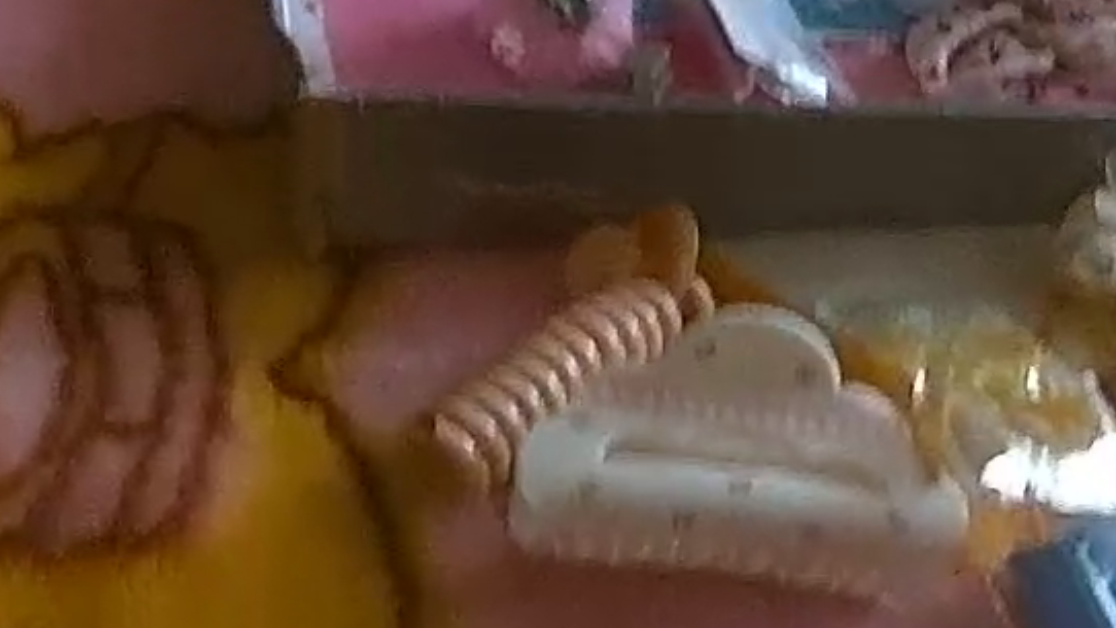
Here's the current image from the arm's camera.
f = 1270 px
Want the shallow grey box at pixel (388, 163) closer to the image centre? Push it from which side, left or right?
A: left
B: right
A
If this picture were projected onto a screen, which side would the white comb clip be on for the audience in front: right or left?
A: left
B: right
B
Which way should the shallow grey box at pixel (388, 163) be pushed to move it toward the nearest side edge of the photo, left or right?
A: left
B: right
A
Assuming grippers parked at each side edge of the image and the closer one picks things up, will the left gripper pick up the white comb clip?
A: no
B: yes
A
